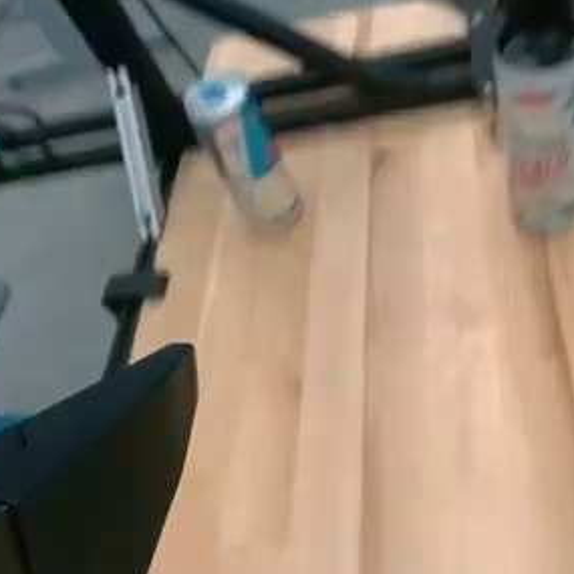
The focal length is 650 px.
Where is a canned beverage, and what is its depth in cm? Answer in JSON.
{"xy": [222, 107], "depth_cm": 46.6}
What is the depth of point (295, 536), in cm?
40.5
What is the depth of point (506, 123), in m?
0.420
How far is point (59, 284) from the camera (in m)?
1.776
